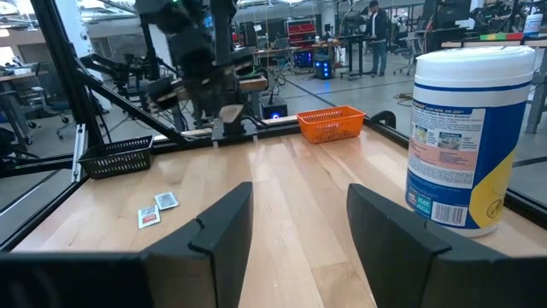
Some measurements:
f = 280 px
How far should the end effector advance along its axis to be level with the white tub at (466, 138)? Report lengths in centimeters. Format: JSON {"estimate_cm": 18.2}
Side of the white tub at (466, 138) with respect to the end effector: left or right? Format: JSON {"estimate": "right"}
